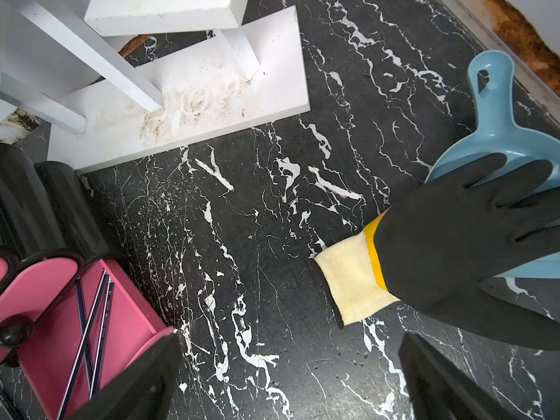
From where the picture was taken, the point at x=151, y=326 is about 11.3 in away.
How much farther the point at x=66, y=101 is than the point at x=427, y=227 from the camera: 9.3 in.
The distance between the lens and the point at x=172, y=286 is 12.9 in.
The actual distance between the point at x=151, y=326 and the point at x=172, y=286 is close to 2.0 in.
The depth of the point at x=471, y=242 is 8.1 in.
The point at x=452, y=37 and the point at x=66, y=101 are 24.5 in apart.
